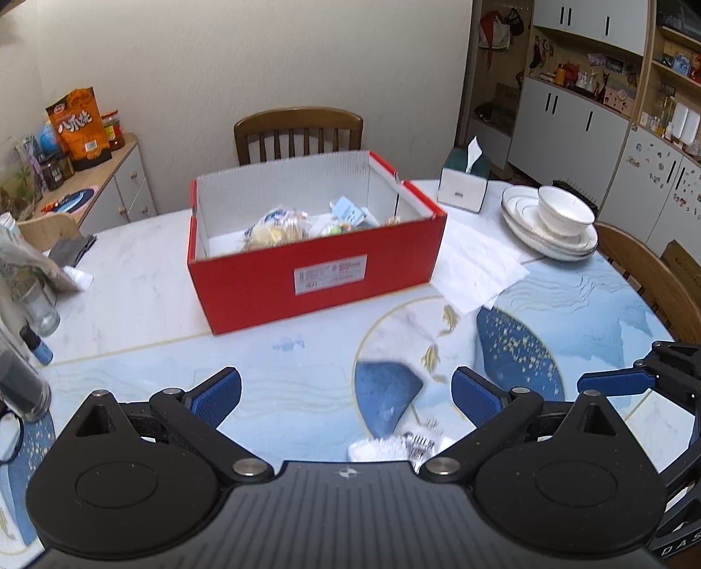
Prompt: Find which of pixel column 166, row 72 and pixel column 532, row 348 lies farther from the camera.
Response: pixel column 166, row 72

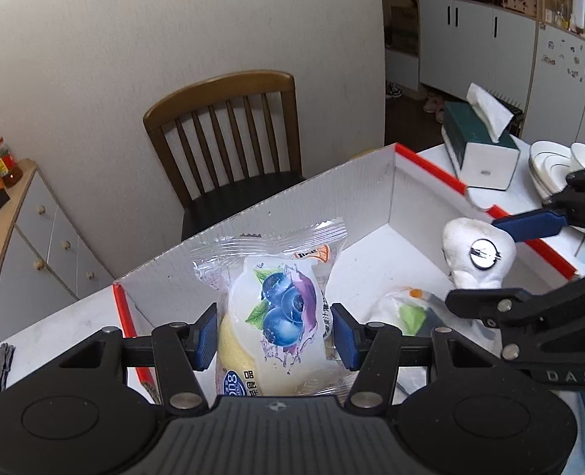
Prompt: Find which of pixel column 356, row 136 and pixel column 265, row 167 lies farther from the camera.
Response: pixel column 356, row 136

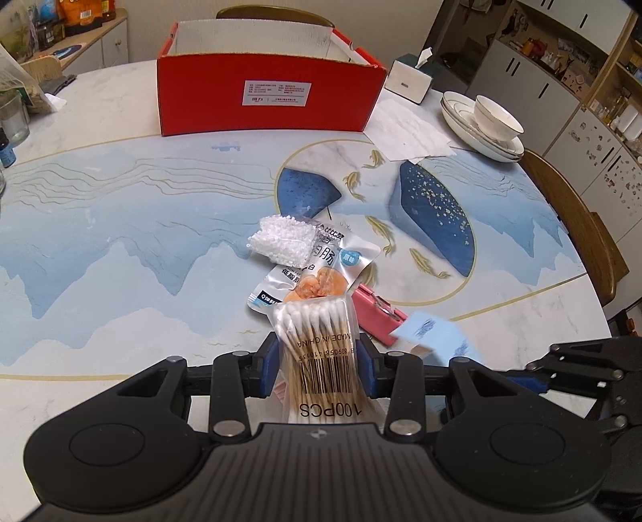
Prompt: Find which of pixel column 343, row 270 and pixel column 471, row 199 lies farther from the camera.
Response: pixel column 471, row 199

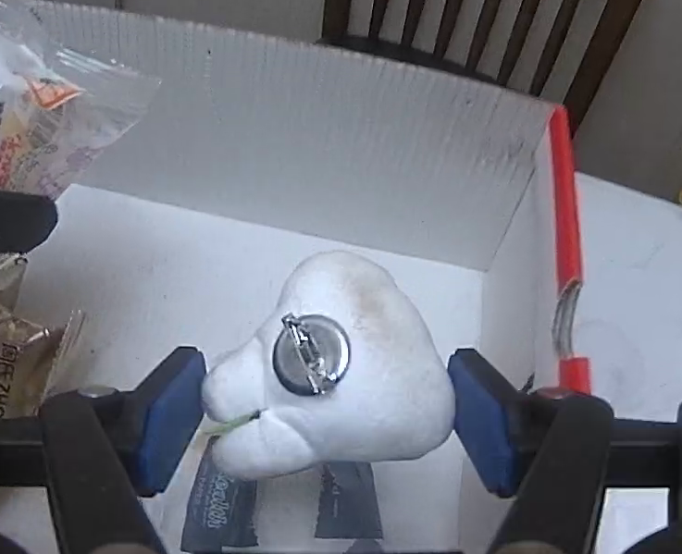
Prompt: Find which of pixel column 512, row 224 and pixel column 357, row 501 lies farther from the camera.
Response: pixel column 512, row 224

